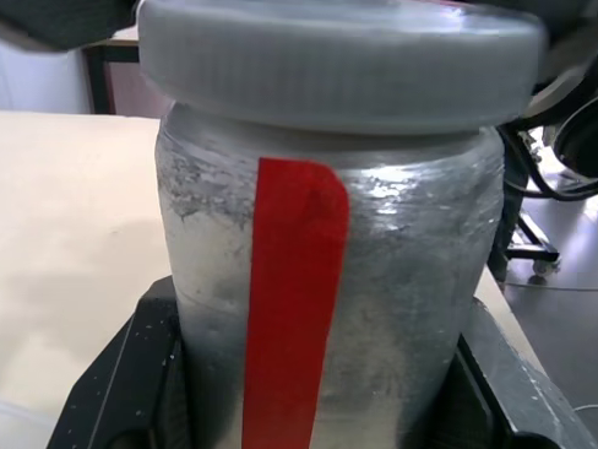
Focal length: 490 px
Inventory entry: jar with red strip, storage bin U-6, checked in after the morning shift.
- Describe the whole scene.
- A cloudy, greyish jar with a pale ribbed lid and a vertical strip of red on its side fills the middle of the view, between dark gripper fingers. Behind it is a pale, cream-coloured tabletop. On the right, a grey floor, dark cables and a wheeled base can be seen.
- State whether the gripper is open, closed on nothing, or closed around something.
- Closed around something
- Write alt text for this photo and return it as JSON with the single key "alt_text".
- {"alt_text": "Close-up of a cloudy jar with a pale lid and a red strip, held between dark gripper fingers beside a pale tabletop."}
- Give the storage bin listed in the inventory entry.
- U-6
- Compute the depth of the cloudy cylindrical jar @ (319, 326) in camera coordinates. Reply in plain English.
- By my estimate, the cloudy cylindrical jar @ (319, 326) is 58 mm from the camera.
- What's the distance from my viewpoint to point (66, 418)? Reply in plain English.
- Point (66, 418) lies at roughly 58 mm from the camera.
